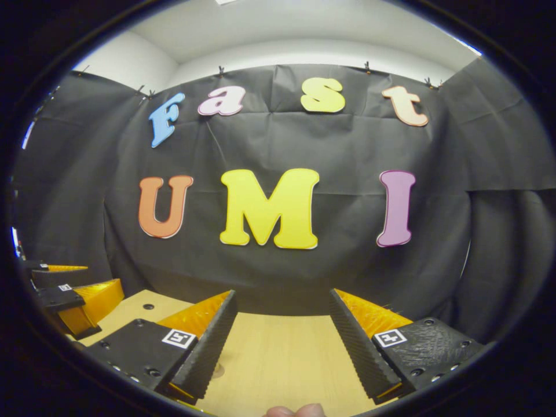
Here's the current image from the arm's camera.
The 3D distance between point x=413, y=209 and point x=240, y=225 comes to 63.5 centimetres.
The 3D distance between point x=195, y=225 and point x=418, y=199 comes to 85.7 centimetres.
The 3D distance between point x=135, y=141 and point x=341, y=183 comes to 104.2 centimetres.
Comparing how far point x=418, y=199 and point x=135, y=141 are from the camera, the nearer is point x=418, y=199.
